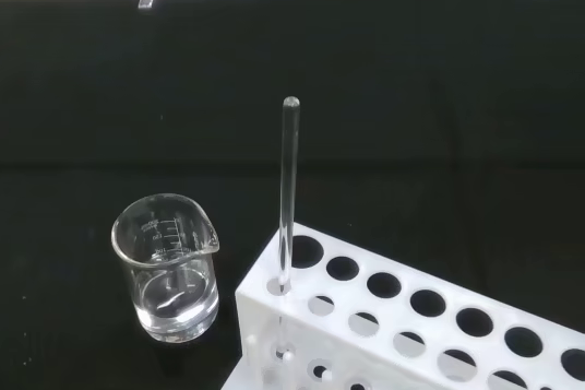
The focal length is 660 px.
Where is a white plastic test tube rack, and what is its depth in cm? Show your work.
Pixel: (384, 339)
Endpoints: (239, 321), (546, 321)
Size in pixels = 546 - 239 = 307 px
True size ~ 19.1 cm
Distance from the camera = focal length * true size / size in pixels = 660 * 19.1 / 307 = 41.1 cm
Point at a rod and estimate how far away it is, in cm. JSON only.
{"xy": [290, 107], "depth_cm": 31.8}
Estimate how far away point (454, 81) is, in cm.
71.7
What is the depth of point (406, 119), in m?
0.678
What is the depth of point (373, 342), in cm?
39.7
